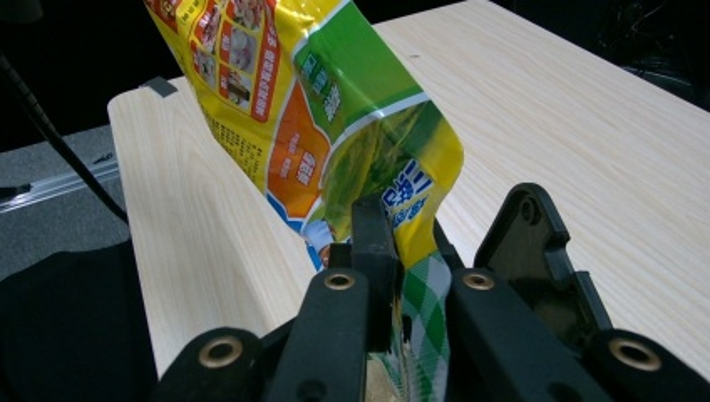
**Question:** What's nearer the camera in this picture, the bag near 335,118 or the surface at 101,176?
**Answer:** the bag near 335,118

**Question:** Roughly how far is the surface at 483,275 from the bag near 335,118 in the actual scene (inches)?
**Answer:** 2.1in

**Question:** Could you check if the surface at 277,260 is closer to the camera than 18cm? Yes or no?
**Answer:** no

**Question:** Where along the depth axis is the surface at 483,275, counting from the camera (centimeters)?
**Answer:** 7.5cm

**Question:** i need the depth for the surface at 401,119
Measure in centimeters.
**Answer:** 9.0cm

